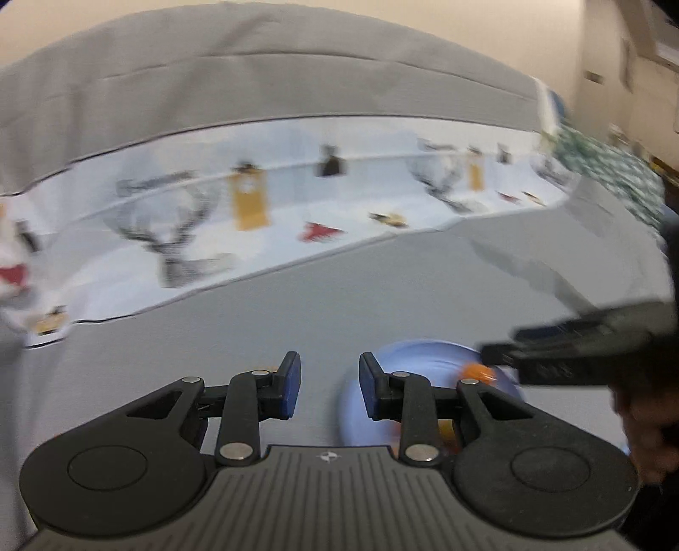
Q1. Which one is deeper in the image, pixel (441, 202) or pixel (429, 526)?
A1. Pixel (441, 202) is deeper.

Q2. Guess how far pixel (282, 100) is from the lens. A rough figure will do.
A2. Close to 50cm.

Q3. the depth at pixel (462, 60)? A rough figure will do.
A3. Maybe 64cm.

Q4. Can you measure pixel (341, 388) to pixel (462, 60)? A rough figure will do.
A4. Best guess: 86cm.

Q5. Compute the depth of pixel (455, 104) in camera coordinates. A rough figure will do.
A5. Pixel (455, 104) sits about 68cm away.

